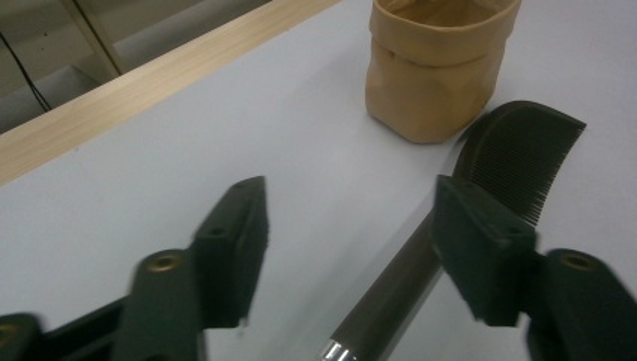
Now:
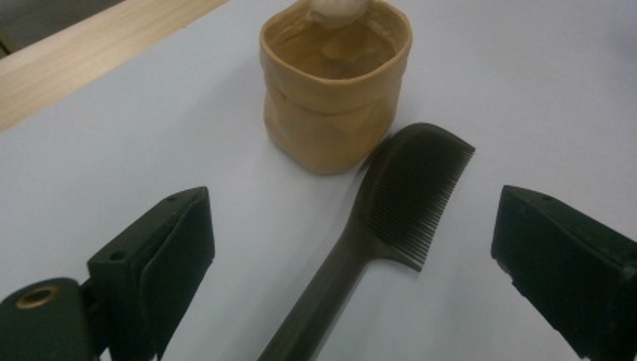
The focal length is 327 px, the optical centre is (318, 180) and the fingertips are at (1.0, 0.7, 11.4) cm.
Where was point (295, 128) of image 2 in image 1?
[399, 89]
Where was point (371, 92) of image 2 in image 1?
[481, 44]
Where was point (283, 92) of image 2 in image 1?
[391, 50]
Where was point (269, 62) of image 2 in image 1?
[381, 19]
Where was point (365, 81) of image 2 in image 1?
[477, 30]
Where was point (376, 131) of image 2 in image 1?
[478, 97]
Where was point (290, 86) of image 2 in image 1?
[401, 40]
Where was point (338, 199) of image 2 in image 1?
[436, 168]
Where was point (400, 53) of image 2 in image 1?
[510, 7]
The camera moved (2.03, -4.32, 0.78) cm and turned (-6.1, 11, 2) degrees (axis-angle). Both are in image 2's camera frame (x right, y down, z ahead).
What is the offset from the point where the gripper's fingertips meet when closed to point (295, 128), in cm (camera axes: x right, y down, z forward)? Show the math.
In image 1: (399, 89)
Lens distortion: small
Corrected for the turn = (399, 89) rotated by (6.1, -11, -2) degrees = (332, 52)
Parallax in y = 52 - 128 = -76 px
Pixels from centre = 52 - 180 = -128 px
Depth = (focal length * move down - pixels from centre * move ahead) / parallax = (327 * (-4.32) - (-128) * 0.78) / (-76) = (-1412.64 - (-99.84)) / (-76) = -1312.8 / (-76) = 17.3 cm
Right of the camera = (x - centre x) * depth / focal length = (295 - 318) * 17.3 / 327 = -1.2 cm
Down from the camera = (y - centre y) * depth / focal length = (128 - 180) * 17.3 / 327 = -2.8 cm
From the fingertips = (right, down, depth) - fingertips = (-1.2, -2.8, 17.3) - (1.0, 0.7, 11.4) = (-2.2, -3.5, 5.9) cm
Is that point where the fingertips would close? no
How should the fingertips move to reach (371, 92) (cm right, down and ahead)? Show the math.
In image 1: (481, 44)
Lens distortion: small
Corrected for the turn = (481, 44) rotated by (6.1, -11, -2) degrees = (409, 8)
Parallax in y = 8 - 92 = -84 px
Pixels from centre = 8 - 180 = -172 px
Depth = (focal length * move down - pixels from centre * move ahead) / parallax = (327 * (-4.32) - (-172) * 0.78) / (-84) = (-1412.64 - (-134.16)) / (-84) = -1278.48 / (-84) = 15.2 cm
Right of the camera = (x - centre x) * depth / focal length = (371 - 318) * 15.2 / 327 = 2.5 cm
Down from the camera = (y - centre y) * depth / focal length = (92 - 180) * 15.2 / 327 = -4.1 cm
From the fingertips = (right, down, depth) - fingertips = (2.5, -4.1, 15.2) - (1.0, 0.7, 11.4) = (1.5, -4.8, 3.8) cm
Is that point where the fingertips would close? no
